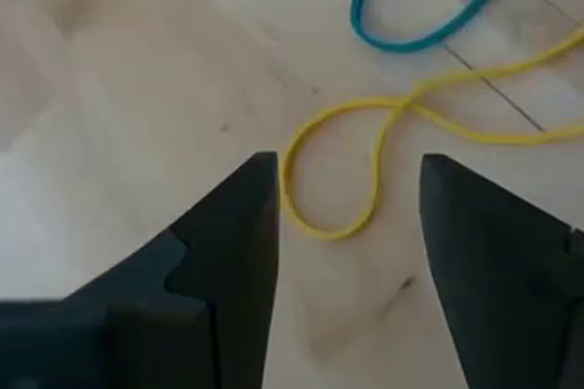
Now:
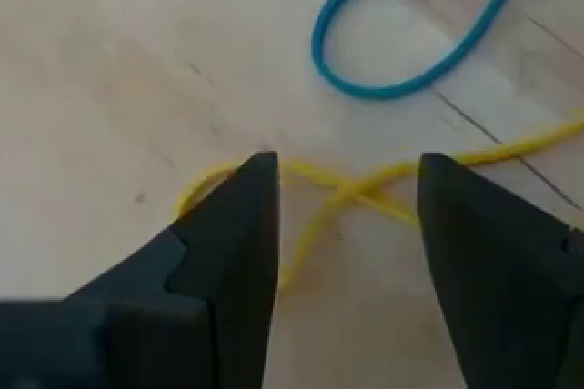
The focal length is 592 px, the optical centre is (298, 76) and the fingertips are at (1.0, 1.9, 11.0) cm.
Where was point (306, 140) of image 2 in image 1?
[347, 85]
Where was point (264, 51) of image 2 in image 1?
[317, 17]
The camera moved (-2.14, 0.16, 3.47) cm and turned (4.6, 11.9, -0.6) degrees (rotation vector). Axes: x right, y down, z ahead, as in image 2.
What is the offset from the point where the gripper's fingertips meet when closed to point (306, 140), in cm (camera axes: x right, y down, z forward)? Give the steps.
In image 1: (347, 85)
Lens distortion: small
Corrected for the turn = (347, 85) rotated by (-4.6, -11.9, 0.6) degrees = (223, 133)
Disparity in x = 223 - 306 = -83 px
Pixels from centre = 223 - 298 = -75 px
Depth = (focal length * move right - pixels from centre * move ahead) / disparity = (592 * (-2.14) - (-75) * 3.47) / (-83) = (-1266.88 - (-260.25)) / (-83) = -1006.63 / (-83) = 12.1 cm
Right of the camera = (x - centre x) * depth / focal length = (306 - 298) * 12.1 / 592 = 0.2 cm
Down from the camera = (y - centre y) * depth / focal length = (140 - 76) * 12.1 / 592 = 1.3 cm
Offset = (right, down, depth) - fingertips = (0.2, 1.3, 12.1) - (1.0, 1.9, 11.0) = (-0.8, -0.6, 1.1) cm
If I closed now, would that point be between the fingertips? maybe
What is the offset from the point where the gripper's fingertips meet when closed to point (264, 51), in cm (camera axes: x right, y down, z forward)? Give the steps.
In image 1: (317, 17)
Lens distortion: small
Corrected for the turn = (317, 17) rotated by (-4.6, -11.9, 0.6) degrees = (193, 64)
Disparity in x = 193 - 264 = -71 px
Pixels from centre = 193 - 298 = -105 px
Depth = (focal length * move right - pixels from centre * move ahead) / disparity = (592 * (-2.14) - (-105) * 3.47) / (-71) = (-1266.88 - (-364.35)) / (-71) = -902.53 / (-71) = 12.7 cm
Right of the camera = (x - centre x) * depth / focal length = (264 - 298) * 12.7 / 592 = -0.7 cm
Down from the camera = (y - centre y) * depth / focal length = (51 - 76) * 12.7 / 592 = -0.5 cm
Offset = (right, down, depth) - fingertips = (-0.7, -0.5, 12.7) - (1.0, 1.9, 11.0) = (-1.7, -2.4, 1.7) cm
If I closed now, would that point be between the fingertips? no
